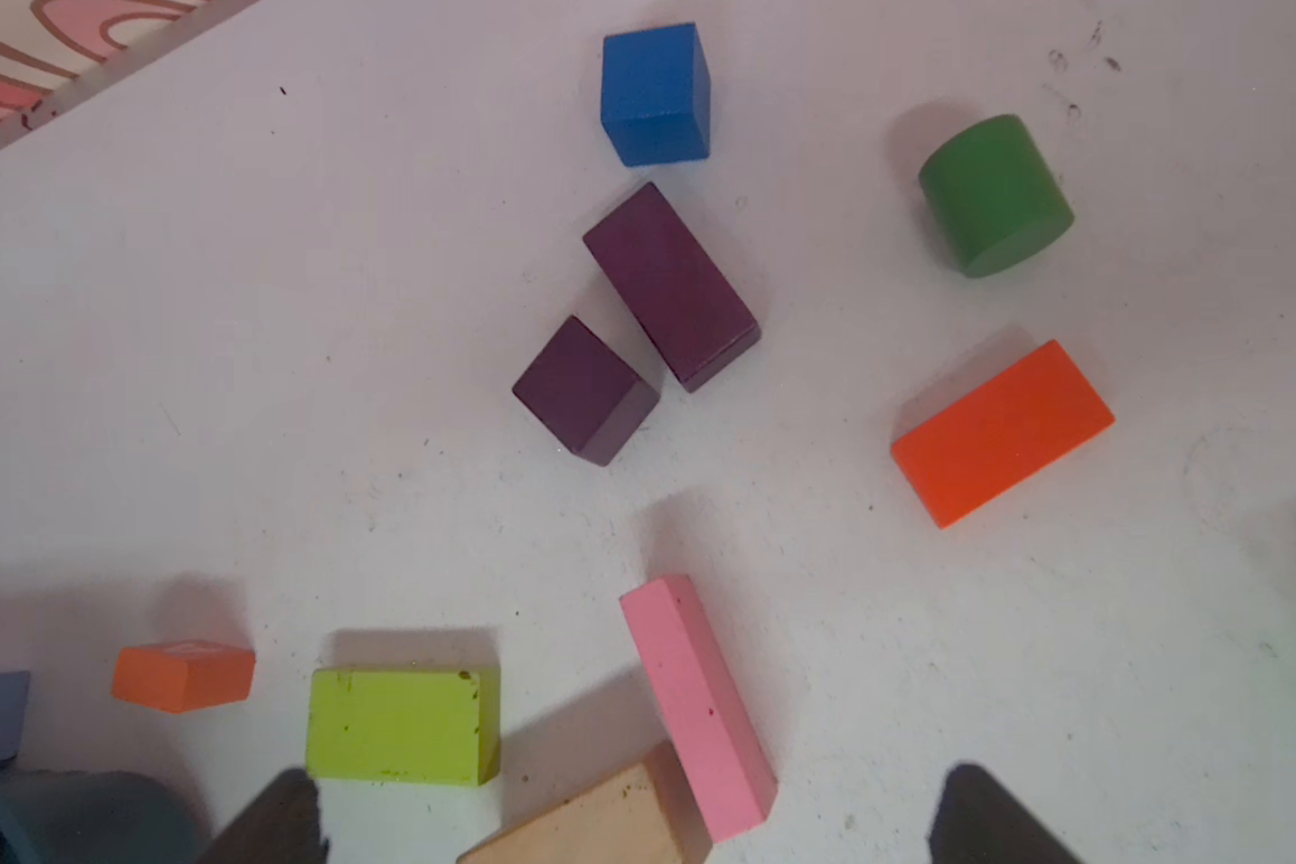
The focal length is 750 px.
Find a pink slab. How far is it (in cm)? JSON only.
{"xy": [698, 703], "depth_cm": 19.7}
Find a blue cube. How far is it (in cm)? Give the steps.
Location: (651, 91)
Opposite edges: (601, 100), (710, 91)
Size in pixels = sqrt((710 - 601)^2 + (100 - 91)^2) = 109 px
Real size: about 3.5 cm
Depth = focal length * real size / size in pixels = 750 * 3.5 / 109 = 24.1 cm
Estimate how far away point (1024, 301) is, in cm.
22.1
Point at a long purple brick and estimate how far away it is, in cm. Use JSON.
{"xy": [669, 285], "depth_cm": 23.7}
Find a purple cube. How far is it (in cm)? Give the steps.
Location: (587, 391)
Opposite edges: (550, 432), (619, 356)
Size in pixels = sqrt((619 - 550)^2 + (432 - 356)^2) = 103 px
Real size: about 3.0 cm
Depth = focal length * real size / size in pixels = 750 * 3.0 / 103 = 21.8 cm
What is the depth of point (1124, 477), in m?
0.20
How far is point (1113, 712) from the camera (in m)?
0.19
